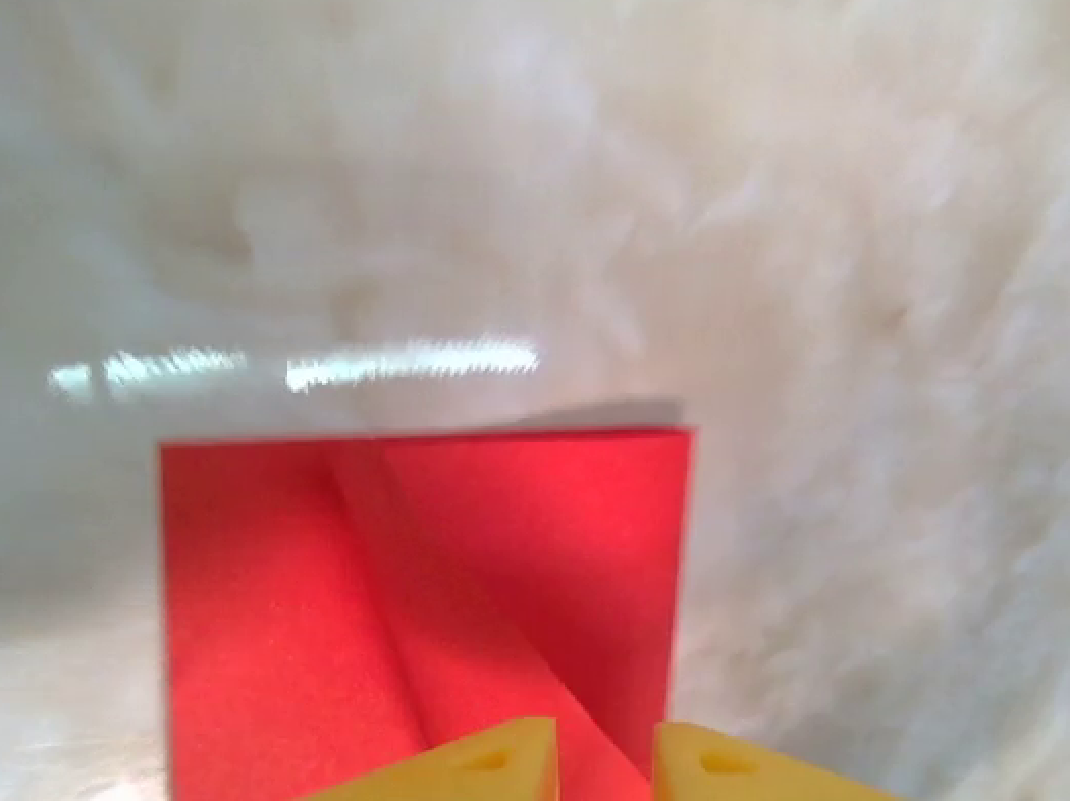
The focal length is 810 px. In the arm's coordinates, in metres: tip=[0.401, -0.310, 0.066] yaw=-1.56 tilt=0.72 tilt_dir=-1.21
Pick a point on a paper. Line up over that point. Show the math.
Paper: pixel (471, 559)
Spot straight below the gripper: (411, 619)
Gap right in the image ≈ 0.011 m
Gap up in the image ≈ 0.008 m
Image right, in the arm's axes = (cos(yaw), sin(yaw)) = (cos(-1.56), sin(-1.56)) = (0.011, -1.000)
Image up, in the arm's axes = (-sin(yaw), cos(yaw)) = (1.000, 0.011)
Move = gap right × image right + gap up × image up = 0.011 × (0.011, -1.000) + 0.008 × (1.000, 0.011) = (0.008, -0.011) m
New position = tip + move = (0.401, -0.310) + (0.008, -0.011) = (0.409, -0.321) m
Length of the move = √(0.008² + (-0.011)²) = 0.014 m
Lined up before moving (within 0.02 m)? 0.014 < 0.02, so yes
